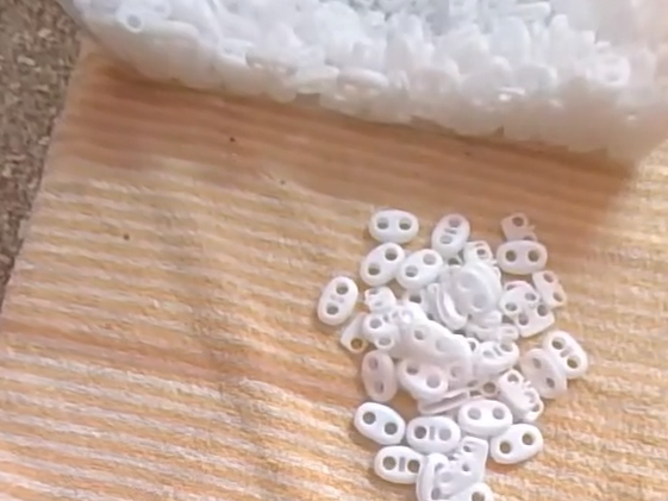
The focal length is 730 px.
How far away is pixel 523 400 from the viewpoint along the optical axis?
0.978 feet

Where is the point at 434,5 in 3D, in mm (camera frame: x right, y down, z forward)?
(50, -118, 375)

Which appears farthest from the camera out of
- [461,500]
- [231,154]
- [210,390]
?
[231,154]

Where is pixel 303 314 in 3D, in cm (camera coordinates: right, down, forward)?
(-1.3, 2.9, 32.8)

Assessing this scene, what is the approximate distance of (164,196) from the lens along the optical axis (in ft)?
1.155

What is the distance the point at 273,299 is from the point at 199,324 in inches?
1.35

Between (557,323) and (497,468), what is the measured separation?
70 millimetres

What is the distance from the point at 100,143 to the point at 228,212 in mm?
72

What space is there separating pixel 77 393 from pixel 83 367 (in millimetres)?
12

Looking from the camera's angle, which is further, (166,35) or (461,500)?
(166,35)

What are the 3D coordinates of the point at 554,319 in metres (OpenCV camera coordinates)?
(0.098, 0.031, 0.318)

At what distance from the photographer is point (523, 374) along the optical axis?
30.6 cm

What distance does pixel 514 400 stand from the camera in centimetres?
29.8

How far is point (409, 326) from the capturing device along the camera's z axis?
0.304 metres

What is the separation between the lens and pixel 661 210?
33.7 cm

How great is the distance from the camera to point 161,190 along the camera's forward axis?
353 mm

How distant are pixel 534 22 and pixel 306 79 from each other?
4.08 inches

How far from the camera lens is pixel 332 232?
0.340 meters

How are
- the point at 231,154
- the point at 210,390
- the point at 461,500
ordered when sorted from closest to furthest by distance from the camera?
the point at 461,500 < the point at 210,390 < the point at 231,154

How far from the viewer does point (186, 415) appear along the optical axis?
0.313 metres

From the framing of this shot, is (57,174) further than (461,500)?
Yes

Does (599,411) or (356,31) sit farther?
(356,31)

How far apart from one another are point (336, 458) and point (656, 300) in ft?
0.521
